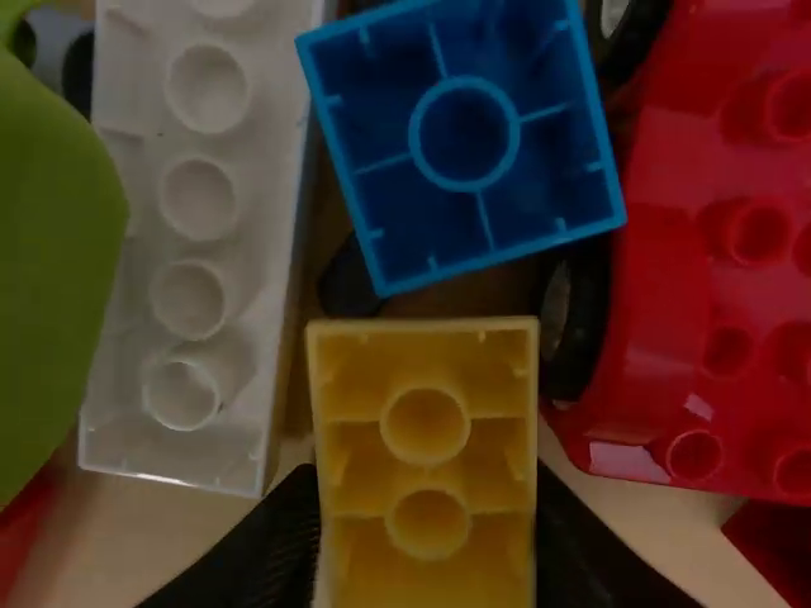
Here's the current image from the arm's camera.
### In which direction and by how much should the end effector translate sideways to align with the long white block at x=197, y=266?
left by 1.4 inches

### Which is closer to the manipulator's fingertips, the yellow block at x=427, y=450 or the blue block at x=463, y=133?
the yellow block

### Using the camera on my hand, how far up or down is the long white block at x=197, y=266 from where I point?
up by 1.7 inches

